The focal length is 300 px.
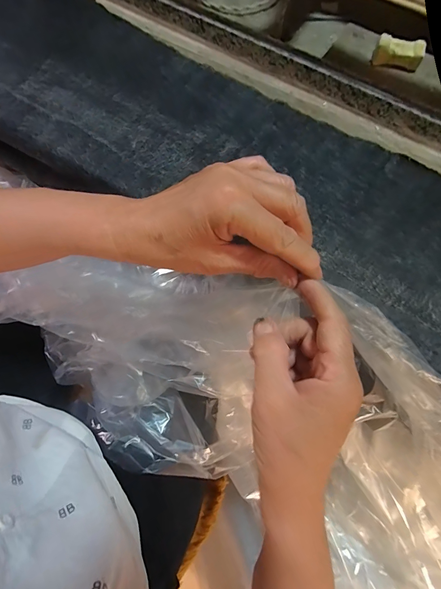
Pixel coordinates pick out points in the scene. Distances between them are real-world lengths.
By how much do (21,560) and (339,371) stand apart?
238mm

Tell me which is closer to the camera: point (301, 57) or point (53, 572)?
point (53, 572)

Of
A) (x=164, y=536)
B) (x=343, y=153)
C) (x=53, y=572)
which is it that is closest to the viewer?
(x=53, y=572)

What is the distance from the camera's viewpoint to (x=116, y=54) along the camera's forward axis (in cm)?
37.8

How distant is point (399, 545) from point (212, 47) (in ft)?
2.44

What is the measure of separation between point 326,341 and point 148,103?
335mm

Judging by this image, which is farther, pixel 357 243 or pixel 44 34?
pixel 44 34

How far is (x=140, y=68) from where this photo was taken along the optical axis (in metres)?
0.36

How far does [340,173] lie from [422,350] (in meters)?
0.19

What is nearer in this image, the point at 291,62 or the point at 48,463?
the point at 48,463

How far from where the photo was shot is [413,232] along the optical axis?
0.987 ft

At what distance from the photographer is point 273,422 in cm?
18.3

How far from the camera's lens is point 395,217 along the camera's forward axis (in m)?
0.31

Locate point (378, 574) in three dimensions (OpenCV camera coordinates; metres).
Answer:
(0.262, 0.464, 0.499)

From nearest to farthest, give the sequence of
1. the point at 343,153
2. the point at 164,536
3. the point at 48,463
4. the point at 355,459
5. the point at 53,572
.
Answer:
1. the point at 53,572
2. the point at 48,463
3. the point at 343,153
4. the point at 164,536
5. the point at 355,459

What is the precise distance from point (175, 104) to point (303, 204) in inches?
9.71

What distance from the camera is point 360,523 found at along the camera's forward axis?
51.3 cm

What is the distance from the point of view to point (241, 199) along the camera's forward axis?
0.18m

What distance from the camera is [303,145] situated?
32.9cm

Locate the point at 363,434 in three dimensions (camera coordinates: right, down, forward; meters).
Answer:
(0.197, 0.193, 0.416)

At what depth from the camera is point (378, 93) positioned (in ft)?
1.05

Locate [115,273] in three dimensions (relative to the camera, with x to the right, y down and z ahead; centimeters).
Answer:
(-13.1, -2.6, 37.7)

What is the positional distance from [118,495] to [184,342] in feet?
0.57
